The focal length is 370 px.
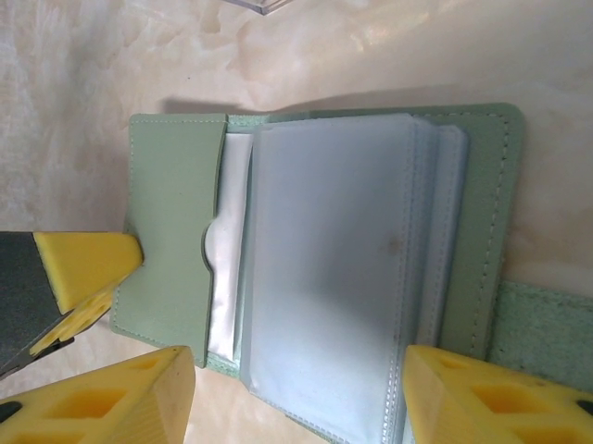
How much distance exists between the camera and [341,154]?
10.0cm

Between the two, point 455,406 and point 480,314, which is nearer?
point 455,406

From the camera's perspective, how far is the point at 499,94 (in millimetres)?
86

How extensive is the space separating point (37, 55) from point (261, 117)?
0.927 ft

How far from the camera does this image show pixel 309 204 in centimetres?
10.7

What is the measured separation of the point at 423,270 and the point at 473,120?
3.9cm

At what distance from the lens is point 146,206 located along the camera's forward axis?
0.553ft

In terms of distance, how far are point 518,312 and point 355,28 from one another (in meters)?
0.091

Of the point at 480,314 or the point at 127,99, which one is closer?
the point at 480,314

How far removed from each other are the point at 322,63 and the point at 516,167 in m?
0.068

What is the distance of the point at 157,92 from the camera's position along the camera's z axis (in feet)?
0.602

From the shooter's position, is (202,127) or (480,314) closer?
(480,314)

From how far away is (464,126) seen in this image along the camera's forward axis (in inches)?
3.55

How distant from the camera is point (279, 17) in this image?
130 mm

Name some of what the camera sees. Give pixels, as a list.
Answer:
- clear sleeves (333,277)

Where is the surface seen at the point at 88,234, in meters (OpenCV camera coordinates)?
(-0.090, 0.004, 0.156)

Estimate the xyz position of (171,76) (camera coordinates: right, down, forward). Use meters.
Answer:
(-0.060, -0.072, 0.175)

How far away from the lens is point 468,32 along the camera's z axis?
9.0cm
